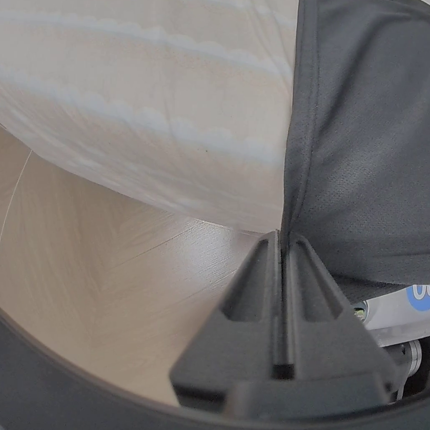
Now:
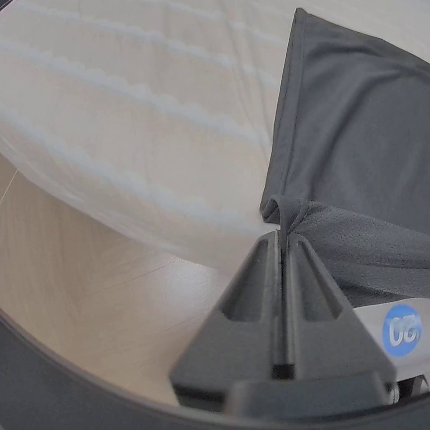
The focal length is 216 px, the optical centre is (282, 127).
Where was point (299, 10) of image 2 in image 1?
out of view
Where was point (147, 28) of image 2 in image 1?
out of view
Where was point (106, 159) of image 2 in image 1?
[122, 99]
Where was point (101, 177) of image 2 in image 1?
[116, 119]
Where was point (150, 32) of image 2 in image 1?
out of view
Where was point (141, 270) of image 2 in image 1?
[160, 239]
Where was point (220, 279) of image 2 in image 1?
[239, 243]
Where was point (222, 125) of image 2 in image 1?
[241, 58]
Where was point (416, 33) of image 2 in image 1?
out of view
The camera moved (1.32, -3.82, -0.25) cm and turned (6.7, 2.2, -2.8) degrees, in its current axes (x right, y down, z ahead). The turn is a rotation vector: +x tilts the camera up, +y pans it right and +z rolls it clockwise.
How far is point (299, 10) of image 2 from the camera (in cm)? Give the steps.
Match in image 1: out of view, so can't triangulate
Depth: about 33.6 cm
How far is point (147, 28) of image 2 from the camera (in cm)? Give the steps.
Match in image 1: out of view, so can't triangulate
Depth: about 22.2 cm
